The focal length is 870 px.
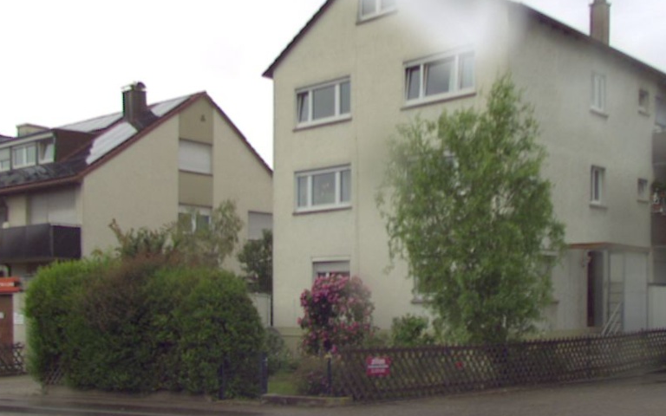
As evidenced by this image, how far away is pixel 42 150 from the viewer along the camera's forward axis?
36899 millimetres

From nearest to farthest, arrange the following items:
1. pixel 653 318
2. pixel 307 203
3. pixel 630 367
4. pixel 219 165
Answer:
pixel 630 367 → pixel 653 318 → pixel 307 203 → pixel 219 165

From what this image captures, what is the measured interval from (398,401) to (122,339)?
18.5 feet

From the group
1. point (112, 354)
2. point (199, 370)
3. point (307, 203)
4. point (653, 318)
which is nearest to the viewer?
point (199, 370)

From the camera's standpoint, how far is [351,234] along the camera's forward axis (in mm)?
26638

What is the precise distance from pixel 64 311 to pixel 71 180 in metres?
15.0

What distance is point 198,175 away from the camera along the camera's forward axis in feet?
120

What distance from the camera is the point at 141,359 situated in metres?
16.3

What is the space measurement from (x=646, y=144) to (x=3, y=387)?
844 inches

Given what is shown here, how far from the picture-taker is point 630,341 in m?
21.6

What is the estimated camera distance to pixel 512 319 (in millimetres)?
18379

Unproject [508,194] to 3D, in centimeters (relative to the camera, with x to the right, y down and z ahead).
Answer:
(362, -24, 1814)

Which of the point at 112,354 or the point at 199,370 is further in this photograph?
the point at 112,354

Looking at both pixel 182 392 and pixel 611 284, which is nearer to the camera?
pixel 182 392

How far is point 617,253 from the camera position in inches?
1061

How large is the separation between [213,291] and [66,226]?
57.0ft

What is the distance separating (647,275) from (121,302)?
16.4 metres

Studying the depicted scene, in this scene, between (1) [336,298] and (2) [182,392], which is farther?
(1) [336,298]

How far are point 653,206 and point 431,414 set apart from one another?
19.5 m

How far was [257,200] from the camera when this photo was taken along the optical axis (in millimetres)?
39061

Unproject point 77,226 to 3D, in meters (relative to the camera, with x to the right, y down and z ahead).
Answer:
(-9.51, 0.69, 32.07)

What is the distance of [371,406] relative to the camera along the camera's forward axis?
1377 cm

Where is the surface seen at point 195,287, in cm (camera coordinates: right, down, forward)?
(-258, 145, 1616)
